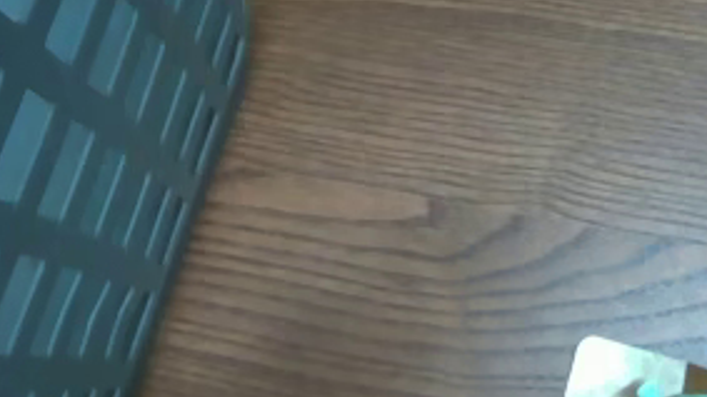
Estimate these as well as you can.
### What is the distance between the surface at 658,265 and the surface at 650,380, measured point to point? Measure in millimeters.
It comes to 47 millimeters.

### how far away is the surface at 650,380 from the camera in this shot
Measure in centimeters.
The surface at 650,380 sits about 31.1 centimeters away.

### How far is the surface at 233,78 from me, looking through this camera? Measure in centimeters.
Estimated at 35.3 centimeters.

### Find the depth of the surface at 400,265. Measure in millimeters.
Its depth is about 344 millimeters.

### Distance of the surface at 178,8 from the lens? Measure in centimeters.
Its depth is about 28.7 centimeters.

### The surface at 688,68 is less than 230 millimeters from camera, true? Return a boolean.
False

